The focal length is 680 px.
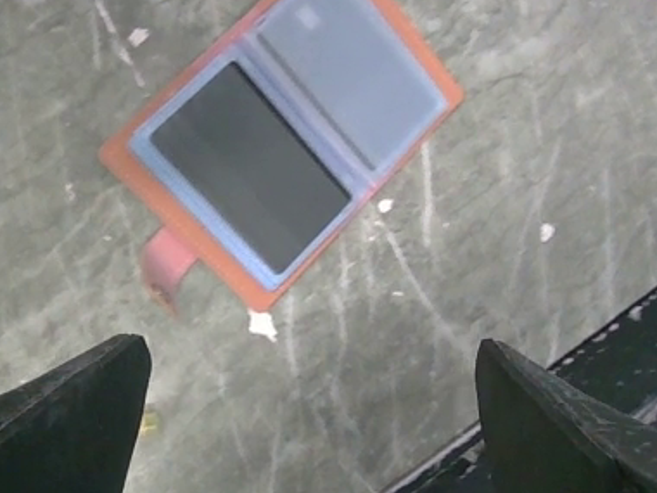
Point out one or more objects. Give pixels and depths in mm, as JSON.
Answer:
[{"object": "pale blue card", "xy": [346, 66], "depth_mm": 328}]

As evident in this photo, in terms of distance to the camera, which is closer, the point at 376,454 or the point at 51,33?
the point at 51,33

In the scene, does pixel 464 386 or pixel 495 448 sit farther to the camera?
pixel 464 386

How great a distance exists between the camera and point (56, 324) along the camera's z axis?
0.953 ft

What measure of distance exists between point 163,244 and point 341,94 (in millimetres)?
110

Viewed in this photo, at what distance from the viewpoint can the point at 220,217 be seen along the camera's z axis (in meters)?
0.31

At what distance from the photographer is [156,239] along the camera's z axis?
12.02 inches

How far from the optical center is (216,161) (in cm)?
30.6

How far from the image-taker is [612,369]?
1.360 ft

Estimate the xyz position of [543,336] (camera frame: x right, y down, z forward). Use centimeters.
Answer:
(12.7, 5.3, 39.5)

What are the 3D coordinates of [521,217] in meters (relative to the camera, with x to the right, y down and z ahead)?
(0.110, -0.017, 0.385)

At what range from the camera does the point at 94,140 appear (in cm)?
29.4

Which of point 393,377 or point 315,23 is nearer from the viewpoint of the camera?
point 315,23

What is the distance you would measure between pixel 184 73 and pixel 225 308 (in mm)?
109

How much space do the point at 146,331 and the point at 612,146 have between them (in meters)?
0.29

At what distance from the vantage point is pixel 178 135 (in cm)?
29.9

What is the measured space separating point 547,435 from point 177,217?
9.27 inches

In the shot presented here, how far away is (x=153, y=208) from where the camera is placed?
30.4 cm
